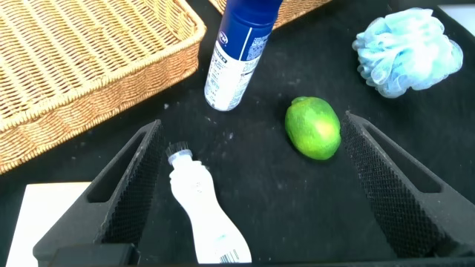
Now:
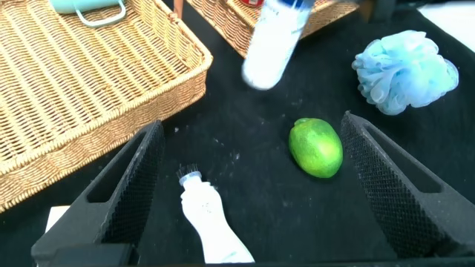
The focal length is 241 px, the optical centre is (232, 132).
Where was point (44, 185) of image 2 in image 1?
[20, 161]
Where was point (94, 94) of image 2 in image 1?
[76, 65]
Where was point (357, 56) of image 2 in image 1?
[358, 36]
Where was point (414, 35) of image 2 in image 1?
[420, 13]
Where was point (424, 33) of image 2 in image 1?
[430, 11]
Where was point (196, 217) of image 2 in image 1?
[186, 198]
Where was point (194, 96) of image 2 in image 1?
[186, 71]
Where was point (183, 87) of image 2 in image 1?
[174, 59]
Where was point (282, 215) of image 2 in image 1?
[276, 197]
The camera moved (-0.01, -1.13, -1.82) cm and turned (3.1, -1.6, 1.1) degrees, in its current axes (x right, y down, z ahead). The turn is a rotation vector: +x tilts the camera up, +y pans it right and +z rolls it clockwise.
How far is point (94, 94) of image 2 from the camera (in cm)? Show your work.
Same point in image 1: (76, 65)
Lens distortion: small
With the camera's turn undone = (76, 65) rotated by (-3.1, 1.6, -1.1) degrees = (86, 83)
Shift in y = 83 - 94 = -11 px
Pixels from centre = 83 - 132 = -49 px
Depth = (focal length * move down - pixels from centre * move ahead) / shift = (241 * (-1.13) - (-49) * (-1.82)) / (-11) = (-272.33 - 89.18) / (-11) = -361.51 / (-11) = 32.9 cm
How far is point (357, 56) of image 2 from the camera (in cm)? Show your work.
Same point in image 1: (358, 36)
Lens distortion: small
With the camera's turn undone = (358, 36) rotated by (-3.1, 1.6, -1.1) degrees = (362, 47)
Shift in y = 47 - 56 = -9 px, too small to triangulate
Depth by eye: about 42.1 cm
